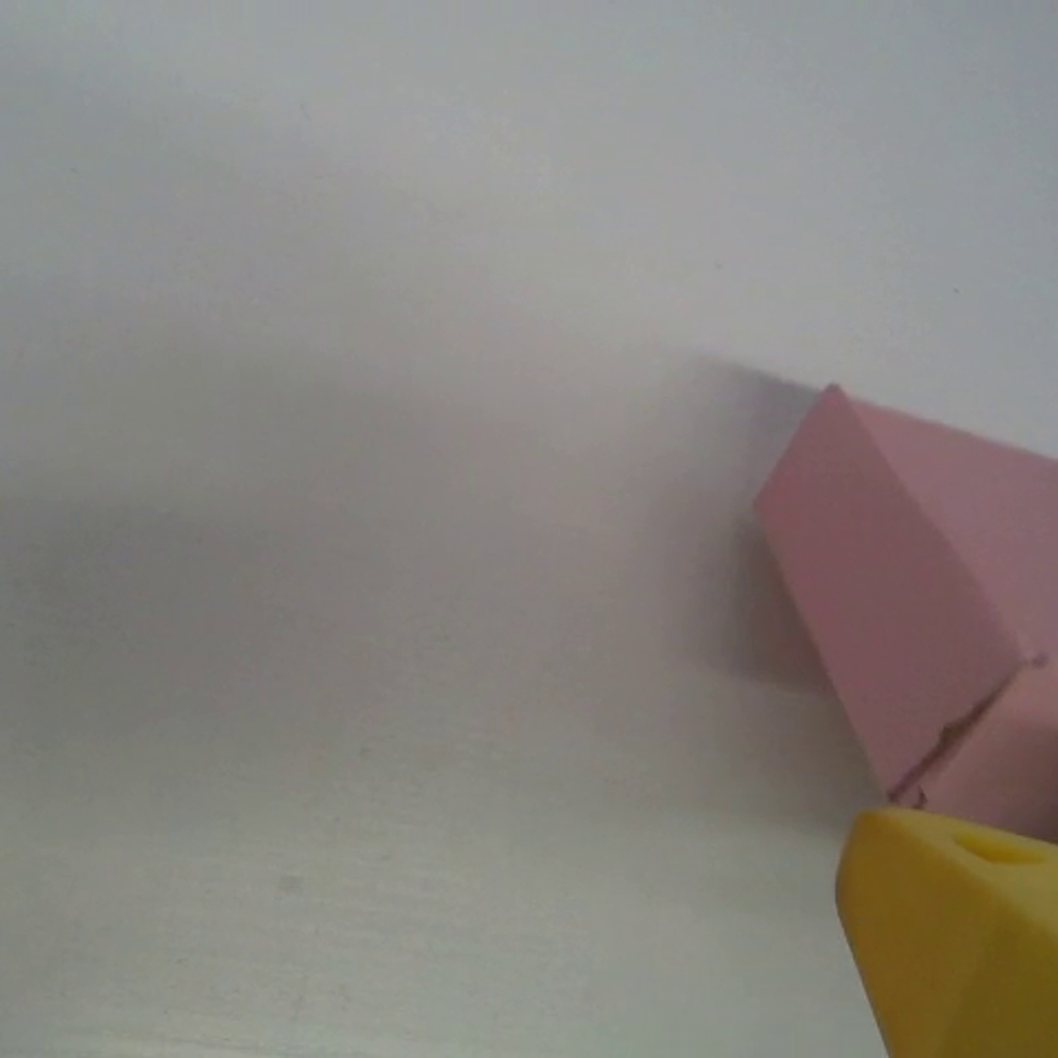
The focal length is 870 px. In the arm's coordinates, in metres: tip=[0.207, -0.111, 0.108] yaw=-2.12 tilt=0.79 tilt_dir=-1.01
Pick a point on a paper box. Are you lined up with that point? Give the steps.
Paper box: pixel (933, 583)
Where the gripper would land, going straight down: (232, 791)
Offset right in the picture ≈ 0.126 m
Offset up in the picture ≈ 0.041 m
Picture right, in the arm's axes = (cos(yaw), sin(yaw)) = (cos(-2.12), sin(-2.12)) = (-0.522, -0.853)
Picture up, in the arm's axes = (-sin(yaw), cos(yaw)) = (0.853, -0.522)
Move = offset right × picture right + offset up × picture up = 0.126 × (-0.522, -0.853) + 0.041 × (0.853, -0.522) = (-0.031, -0.129) m
Goal = tip + move = (0.207, -0.111) + (-0.031, -0.129) = (0.176, -0.240) m
Length of the move = √((-0.031)² + (-0.129)²) = 0.133 m
Lined up (within 0.02 m)? 0.133 ≥ 0.02, so no
